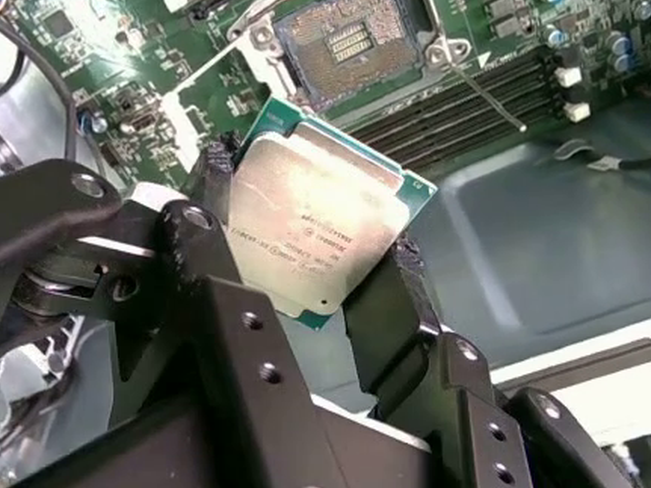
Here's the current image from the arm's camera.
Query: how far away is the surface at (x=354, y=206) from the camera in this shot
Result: Approximately 144 mm.
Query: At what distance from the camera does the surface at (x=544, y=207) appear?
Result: Maybe 295 mm.
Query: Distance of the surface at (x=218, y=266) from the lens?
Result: Looks like 101 mm.
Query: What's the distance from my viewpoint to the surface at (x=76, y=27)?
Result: Maybe 280 mm.
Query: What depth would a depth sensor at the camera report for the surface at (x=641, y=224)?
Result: The camera is 262 mm from the surface at (x=641, y=224).
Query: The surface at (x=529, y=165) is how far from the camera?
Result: Around 326 mm.
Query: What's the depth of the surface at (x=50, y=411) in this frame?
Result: I'd say 318 mm.
